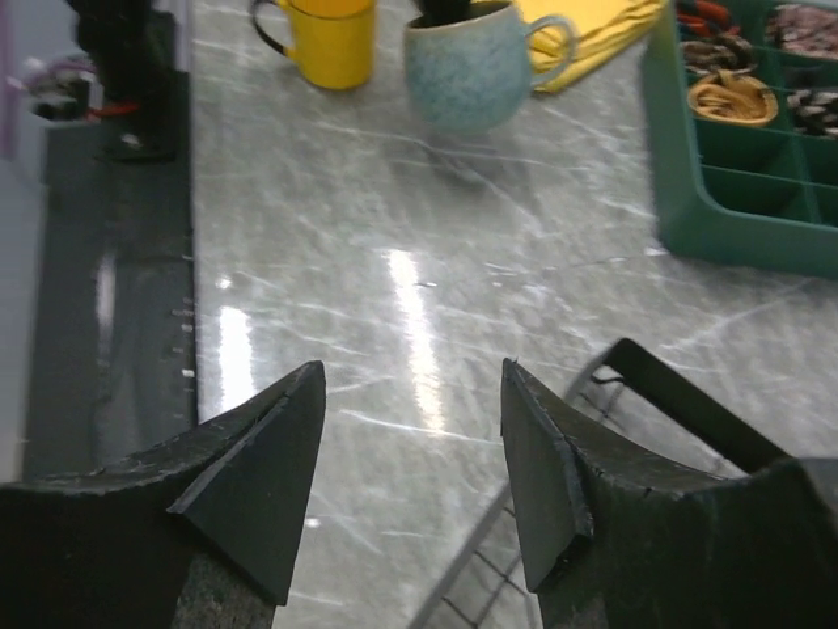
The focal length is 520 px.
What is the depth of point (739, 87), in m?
0.50
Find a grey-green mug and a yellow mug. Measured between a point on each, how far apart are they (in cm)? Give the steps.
Grey-green mug: pixel (470, 72), depth ≈ 39.8 cm
Yellow mug: pixel (326, 41), depth ≈ 48.3 cm
Offset in the image plane ≈ 14.7 cm
Depth offset = 48.3 - 39.8 = 8.5 cm
Total distance = sqrt(offset in the image plane^2 + depth offset^2) = sqrt(14.7^2 + 8.5^2) = 17.0 cm
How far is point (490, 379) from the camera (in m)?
0.42
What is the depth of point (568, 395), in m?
0.39
